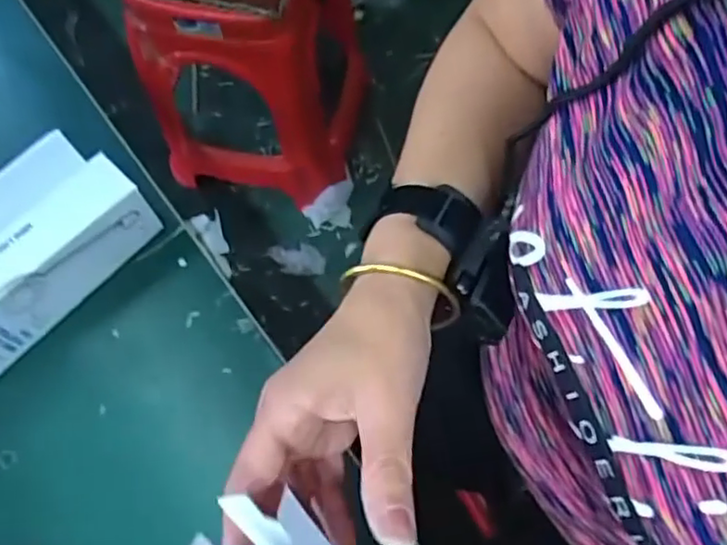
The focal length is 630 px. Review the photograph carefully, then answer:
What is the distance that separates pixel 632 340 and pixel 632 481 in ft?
0.185

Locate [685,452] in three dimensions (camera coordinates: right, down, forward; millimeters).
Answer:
(113, 63, 223)

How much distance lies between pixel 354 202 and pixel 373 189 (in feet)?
0.164

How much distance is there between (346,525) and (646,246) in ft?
0.683

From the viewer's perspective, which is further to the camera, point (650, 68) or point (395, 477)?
point (395, 477)

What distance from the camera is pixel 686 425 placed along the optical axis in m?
0.222

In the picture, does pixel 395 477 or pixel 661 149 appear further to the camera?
pixel 395 477

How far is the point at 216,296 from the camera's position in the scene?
0.457 metres

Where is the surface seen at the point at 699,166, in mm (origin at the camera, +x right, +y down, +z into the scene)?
(107, -34, 206)

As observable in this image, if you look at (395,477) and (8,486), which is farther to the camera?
(8,486)

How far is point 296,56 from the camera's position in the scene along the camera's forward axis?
1030 mm

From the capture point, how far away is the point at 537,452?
0.385 meters

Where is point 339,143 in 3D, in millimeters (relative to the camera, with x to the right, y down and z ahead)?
(-49, -253, 1252)

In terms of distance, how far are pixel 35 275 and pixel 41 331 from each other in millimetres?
59

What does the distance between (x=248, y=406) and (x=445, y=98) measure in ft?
0.810

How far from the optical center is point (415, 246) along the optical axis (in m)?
0.324

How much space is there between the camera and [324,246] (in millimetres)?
1286

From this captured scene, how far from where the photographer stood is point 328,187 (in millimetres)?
1267

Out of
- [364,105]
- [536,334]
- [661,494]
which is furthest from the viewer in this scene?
[364,105]

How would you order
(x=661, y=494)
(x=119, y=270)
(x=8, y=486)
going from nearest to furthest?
(x=661, y=494) < (x=8, y=486) < (x=119, y=270)

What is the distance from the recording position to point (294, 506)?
0.761 feet

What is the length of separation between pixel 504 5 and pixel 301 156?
0.816m

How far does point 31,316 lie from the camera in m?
0.422
